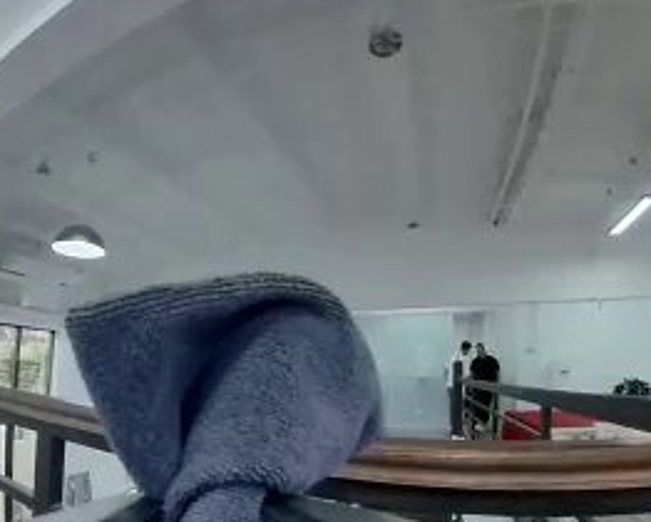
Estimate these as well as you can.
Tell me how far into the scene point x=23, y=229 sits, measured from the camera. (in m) 5.435 meters
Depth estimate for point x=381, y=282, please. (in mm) 6752 millimeters
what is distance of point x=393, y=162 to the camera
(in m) 4.875 meters
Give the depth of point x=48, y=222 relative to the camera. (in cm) 537.6 centimeters
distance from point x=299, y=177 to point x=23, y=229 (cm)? 512.5 centimeters
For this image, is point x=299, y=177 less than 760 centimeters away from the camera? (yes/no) Yes
